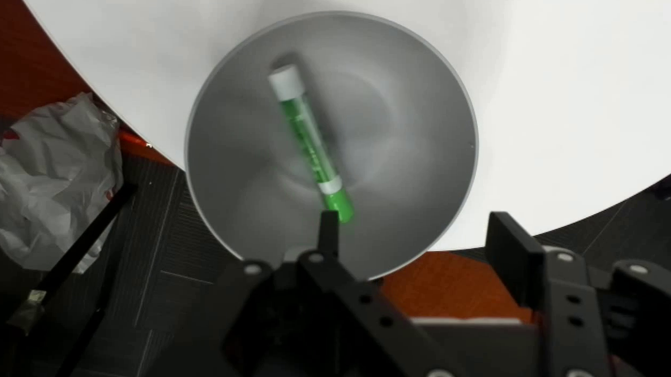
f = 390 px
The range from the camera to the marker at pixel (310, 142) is 26.1 cm.
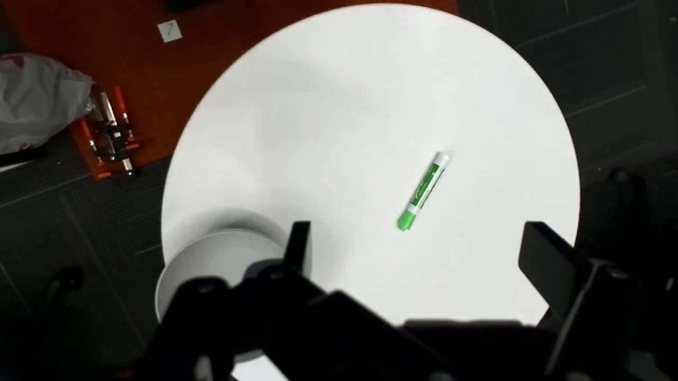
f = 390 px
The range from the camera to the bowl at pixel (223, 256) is 51.3 cm.
